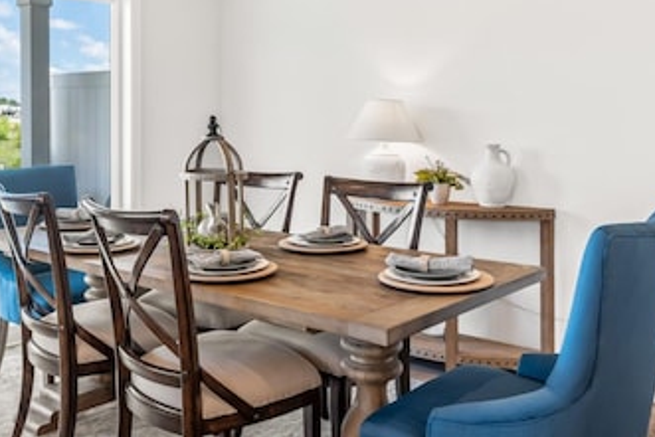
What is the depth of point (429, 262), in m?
2.253
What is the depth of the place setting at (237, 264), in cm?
234.4
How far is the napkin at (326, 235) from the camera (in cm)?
279.9
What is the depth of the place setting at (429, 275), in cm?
219.3
